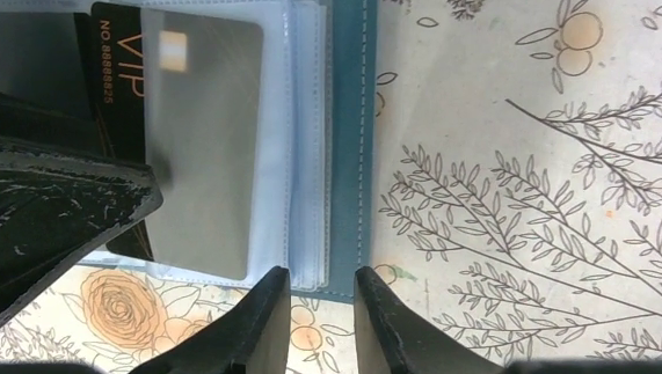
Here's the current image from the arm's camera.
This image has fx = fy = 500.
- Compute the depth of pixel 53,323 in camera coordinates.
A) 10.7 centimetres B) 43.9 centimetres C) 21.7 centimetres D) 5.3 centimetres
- C)
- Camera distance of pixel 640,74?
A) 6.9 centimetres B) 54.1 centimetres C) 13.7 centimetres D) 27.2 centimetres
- C)
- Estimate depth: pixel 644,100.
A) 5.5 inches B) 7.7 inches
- A)
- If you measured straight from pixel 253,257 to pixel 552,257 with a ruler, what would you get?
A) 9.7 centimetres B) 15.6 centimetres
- A)
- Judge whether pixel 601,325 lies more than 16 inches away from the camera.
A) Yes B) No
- B)
